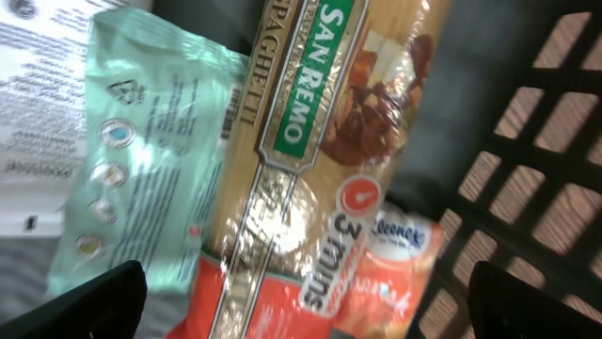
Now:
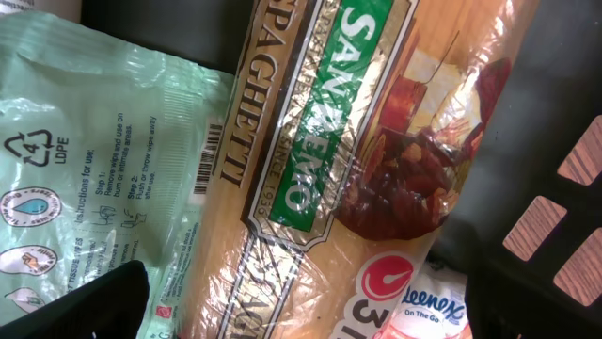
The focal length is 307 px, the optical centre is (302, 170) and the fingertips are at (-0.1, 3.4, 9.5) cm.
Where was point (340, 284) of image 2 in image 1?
[324, 201]
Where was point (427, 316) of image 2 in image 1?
[396, 243]
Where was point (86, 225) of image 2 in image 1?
[149, 151]
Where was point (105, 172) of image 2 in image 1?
[165, 113]
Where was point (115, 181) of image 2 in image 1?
[170, 120]
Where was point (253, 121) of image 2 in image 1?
[263, 79]
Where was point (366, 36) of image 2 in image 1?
[337, 23]
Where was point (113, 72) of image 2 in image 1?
[173, 48]
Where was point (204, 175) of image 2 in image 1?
[227, 126]
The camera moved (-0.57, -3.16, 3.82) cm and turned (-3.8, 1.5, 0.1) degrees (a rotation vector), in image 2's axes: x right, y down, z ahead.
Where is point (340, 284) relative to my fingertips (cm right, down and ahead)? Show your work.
Match in image 1: (324, 201)
Lens distortion: small
With the camera's turn undone = (324, 201) rotated by (3.8, -1.5, -0.1) degrees = (316, 180)
Shift in y = 180 - 284 = -104 px
Pixels from centre = 180 - 170 = 10 px
Depth = (focal length × move down - pixels from centre × move ahead) / shift = (307 × (-3.16) - 10 × 3.82) / (-104) = (-970.12 - 38.2) / (-104) = -1008.32 / (-104) = 9.7 cm
Right of the camera = (x - centre x) × depth / focal length = (340 - 302) × 9.7 / 307 = 1.2 cm
Down from the camera = (y - centre y) × depth / focal length = (284 - 170) × 9.7 / 307 = 3.6 cm
Offset = (right, down, depth) - fingertips = (1.2, 3.6, 9.7) - (-0.1, 3.4, 9.5) = (1.3, 0.2, 0.2) cm
Between the fingers? yes
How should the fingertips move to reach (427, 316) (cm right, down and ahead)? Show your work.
Match in image 1: (396, 243)
Lens distortion: small
With the camera's turn undone = (396, 243) rotated by (3.8, -1.5, -0.1) degrees = (386, 221)
Shift in y = 221 - 316 = -95 px
Pixels from centre = 221 - 170 = 51 px
Depth = (focal length × move down - pixels from centre × move ahead) / shift = (307 × (-3.16) - 51 × 3.82) / (-95) = (-970.12 - 194.82) / (-95) = -1164.94 / (-95) = 12.3 cm
Right of the camera = (x - centre x) × depth / focal length = (427 - 302) × 12.3 / 307 = 5.0 cm
Down from the camera = (y - centre y) × depth / focal length = (316 - 170) × 12.3 / 307 = 5.8 cm
Offset = (right, down, depth) - fingertips = (5.0, 5.8, 12.3) - (-0.1, 3.4, 9.5) = (5.1, 2.4, 2.8) cm
Between the fingers? no
